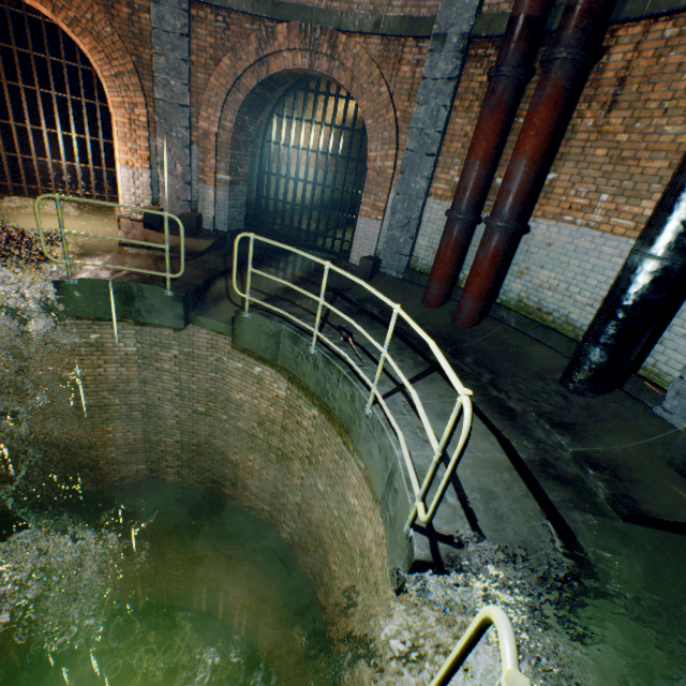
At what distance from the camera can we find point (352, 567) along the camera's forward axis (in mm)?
5156

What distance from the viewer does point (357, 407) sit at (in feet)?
13.8

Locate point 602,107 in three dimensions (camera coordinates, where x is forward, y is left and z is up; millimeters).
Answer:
(4742, -3594, 3253)

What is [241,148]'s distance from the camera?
8328 millimetres

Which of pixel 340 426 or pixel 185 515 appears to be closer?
pixel 340 426

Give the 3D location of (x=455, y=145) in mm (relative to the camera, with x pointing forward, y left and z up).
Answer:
(6363, -2078, 3669)

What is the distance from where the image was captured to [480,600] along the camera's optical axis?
2.62m

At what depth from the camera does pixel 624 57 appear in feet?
14.8

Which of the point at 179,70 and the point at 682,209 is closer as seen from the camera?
the point at 682,209

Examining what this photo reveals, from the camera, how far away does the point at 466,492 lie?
9.93 feet

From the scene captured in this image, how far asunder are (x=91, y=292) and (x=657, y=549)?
7.78 metres

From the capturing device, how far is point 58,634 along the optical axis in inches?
362

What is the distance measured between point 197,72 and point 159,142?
1.65m

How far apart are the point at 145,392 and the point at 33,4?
761 centimetres

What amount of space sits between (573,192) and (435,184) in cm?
246

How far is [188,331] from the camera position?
6.41 m

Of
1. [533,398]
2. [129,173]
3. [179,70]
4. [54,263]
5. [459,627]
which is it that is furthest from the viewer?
[129,173]

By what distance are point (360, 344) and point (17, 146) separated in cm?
1046

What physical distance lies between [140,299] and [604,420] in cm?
702

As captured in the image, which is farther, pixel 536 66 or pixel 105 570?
pixel 105 570

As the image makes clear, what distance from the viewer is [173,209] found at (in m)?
8.18

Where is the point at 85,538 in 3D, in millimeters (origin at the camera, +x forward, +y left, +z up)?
(8375, 6294, -4776)

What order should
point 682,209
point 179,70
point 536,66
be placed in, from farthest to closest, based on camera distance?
point 179,70 > point 536,66 > point 682,209
